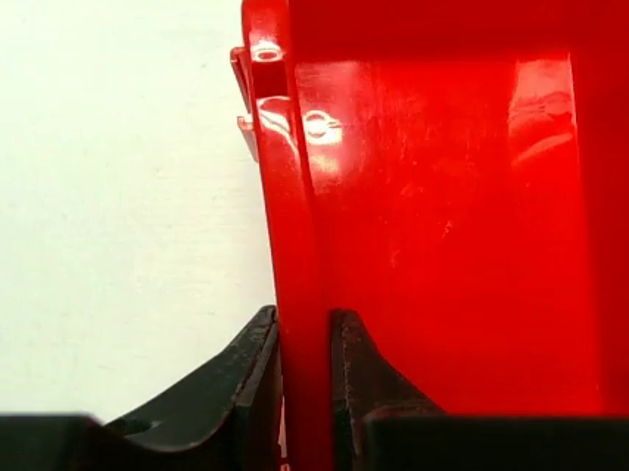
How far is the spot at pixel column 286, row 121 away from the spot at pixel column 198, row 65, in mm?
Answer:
243 mm
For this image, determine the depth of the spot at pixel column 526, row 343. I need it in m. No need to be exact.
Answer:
0.20 m
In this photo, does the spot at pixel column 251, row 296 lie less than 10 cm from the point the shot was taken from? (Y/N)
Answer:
N
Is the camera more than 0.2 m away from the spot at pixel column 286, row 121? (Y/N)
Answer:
N
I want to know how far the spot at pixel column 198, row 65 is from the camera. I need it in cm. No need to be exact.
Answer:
35 cm
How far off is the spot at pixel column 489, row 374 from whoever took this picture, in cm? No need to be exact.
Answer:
20 cm
